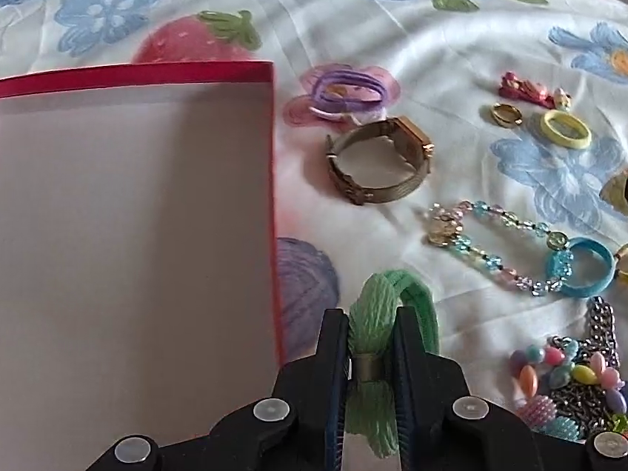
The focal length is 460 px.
Prompt: Pick the farther one: the red-rimmed box or the brown watch.
Response: brown watch

Prompt: Determine whether the brown watch is narrower than 10 centimetres.
Response: yep

Prompt: distance the red-rimmed box seen at (x=71, y=288) and the brown watch seen at (x=412, y=144)
(in cm)
Response: 20

